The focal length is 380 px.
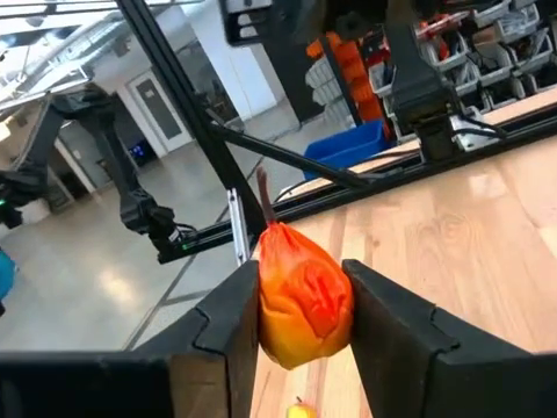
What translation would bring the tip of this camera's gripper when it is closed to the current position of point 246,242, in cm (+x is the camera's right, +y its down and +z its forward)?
(-6.6, 4.3, 59.1)

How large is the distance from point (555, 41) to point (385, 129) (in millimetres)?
919

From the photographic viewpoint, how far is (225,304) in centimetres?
7.4

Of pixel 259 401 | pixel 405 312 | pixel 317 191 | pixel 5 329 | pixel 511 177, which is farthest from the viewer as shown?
pixel 5 329

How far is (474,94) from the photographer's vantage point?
80.21 inches

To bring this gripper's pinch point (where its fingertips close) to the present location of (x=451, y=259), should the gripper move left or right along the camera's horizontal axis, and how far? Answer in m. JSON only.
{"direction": "right", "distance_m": 0.197}

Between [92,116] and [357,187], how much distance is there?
553 mm

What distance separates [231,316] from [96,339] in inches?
116.45

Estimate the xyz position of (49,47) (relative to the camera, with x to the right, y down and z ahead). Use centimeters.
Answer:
(-287.9, -203.4, 452.7)

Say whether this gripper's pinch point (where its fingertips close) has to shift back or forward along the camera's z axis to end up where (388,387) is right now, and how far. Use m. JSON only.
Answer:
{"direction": "back", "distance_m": 0.035}

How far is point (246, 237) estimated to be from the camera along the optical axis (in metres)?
0.71

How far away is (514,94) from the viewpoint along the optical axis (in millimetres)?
2004

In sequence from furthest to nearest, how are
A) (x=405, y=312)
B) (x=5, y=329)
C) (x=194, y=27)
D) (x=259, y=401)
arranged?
(x=194, y=27) > (x=5, y=329) > (x=259, y=401) > (x=405, y=312)

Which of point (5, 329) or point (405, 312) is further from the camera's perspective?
point (5, 329)

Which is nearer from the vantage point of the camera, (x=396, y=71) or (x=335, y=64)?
(x=396, y=71)

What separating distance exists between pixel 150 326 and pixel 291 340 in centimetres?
256.1

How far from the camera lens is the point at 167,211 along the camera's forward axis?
84.4 centimetres

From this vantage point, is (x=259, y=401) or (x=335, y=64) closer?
(x=259, y=401)

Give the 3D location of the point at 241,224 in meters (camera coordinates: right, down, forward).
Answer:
(-0.070, 0.030, 0.706)

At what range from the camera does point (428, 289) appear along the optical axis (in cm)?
42.0

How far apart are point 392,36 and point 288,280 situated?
0.59 m

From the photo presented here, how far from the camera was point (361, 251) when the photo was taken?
543 millimetres

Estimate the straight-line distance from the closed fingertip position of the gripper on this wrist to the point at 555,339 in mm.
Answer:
309

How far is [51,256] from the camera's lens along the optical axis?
523.7 cm

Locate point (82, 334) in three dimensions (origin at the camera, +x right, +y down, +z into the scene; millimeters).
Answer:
(-1475, 950, 2729)

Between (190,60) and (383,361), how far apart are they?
222.80 inches

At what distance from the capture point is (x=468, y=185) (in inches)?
21.97
